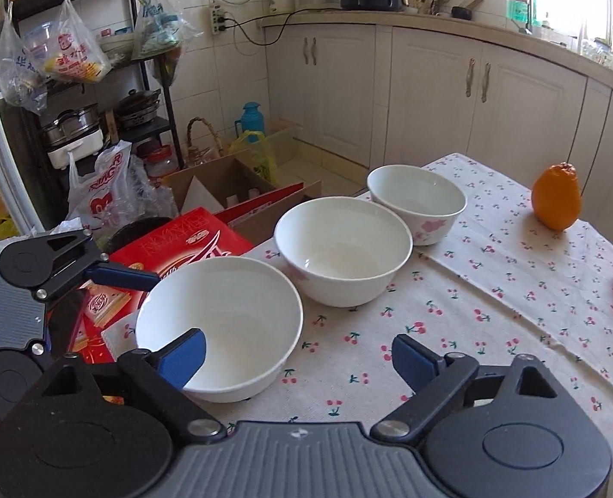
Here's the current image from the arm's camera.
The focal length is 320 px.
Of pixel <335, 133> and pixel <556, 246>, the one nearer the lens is pixel <556, 246>.
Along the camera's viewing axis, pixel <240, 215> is seventy-eight centimetres out.
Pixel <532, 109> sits seventy-six centimetres from the camera.
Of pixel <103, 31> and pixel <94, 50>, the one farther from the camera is pixel <103, 31>.
